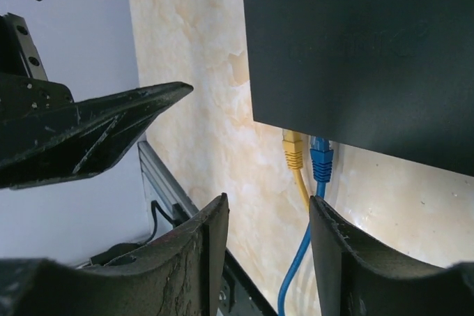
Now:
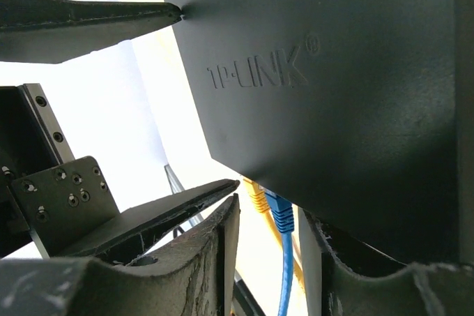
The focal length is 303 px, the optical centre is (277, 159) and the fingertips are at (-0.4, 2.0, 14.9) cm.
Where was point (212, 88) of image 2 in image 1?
[285, 58]
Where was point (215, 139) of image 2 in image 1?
[270, 101]
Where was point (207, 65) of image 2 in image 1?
[285, 37]
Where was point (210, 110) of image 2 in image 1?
[274, 76]
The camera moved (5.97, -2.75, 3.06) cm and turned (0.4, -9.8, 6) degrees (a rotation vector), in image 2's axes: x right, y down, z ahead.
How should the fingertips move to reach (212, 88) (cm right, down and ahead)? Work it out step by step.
Match in image 1: (285, 58)
Lens distortion: small
Corrected for the turn = (285, 58) rotated by (-0.4, 9.8, -6) degrees = (327, 56)
Disparity in x = 327 - 212 = 115 px
Pixels from centre = 327 - 277 = 50 px
Depth = (focal length · move right - pixels from centre · move ahead) / disparity = (303 · 5.97 - 50 · 3.06) / 115 = (1808.91 - 153) / 115 = 1655.91 / 115 = 14.4 cm
Right of the camera = (x - centre x) · depth / focal length = (212 - 277) · 14.4 / 303 = -3.1 cm
Down from the camera = (y - centre y) · depth / focal length = (88 - 159) · 14.4 / 303 = -3.4 cm
From the fingertips = (right, down, depth) - fingertips = (-3.1, -3.4, 14.4) - (-0.4, 2.0, 14.9) = (-2.7, -5.4, -0.5) cm
Would closing now pinch that exact spot? no
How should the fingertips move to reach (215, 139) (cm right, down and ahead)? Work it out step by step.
Match in image 1: (270, 101)
Lens distortion: small
Corrected for the turn = (270, 101) rotated by (-0.4, 9.8, -6) degrees = (316, 101)
Disparity in x = 316 - 215 = 101 px
Pixels from centre = 316 - 277 = 39 px
Depth = (focal length · move right - pixels from centre · move ahead) / disparity = (303 · 5.97 - 39 · 3.06) / 101 = (1808.91 - 119.34) / 101 = 1689.57 / 101 = 16.7 cm
Right of the camera = (x - centre x) · depth / focal length = (215 - 277) · 16.7 / 303 = -3.4 cm
Down from the camera = (y - centre y) · depth / focal length = (139 - 159) · 16.7 / 303 = -1.1 cm
From the fingertips = (right, down, depth) - fingertips = (-3.4, -1.1, 16.7) - (-0.4, 2.0, 14.9) = (-3.0, -3.1, 1.8) cm
Would closing now pinch that exact spot? no
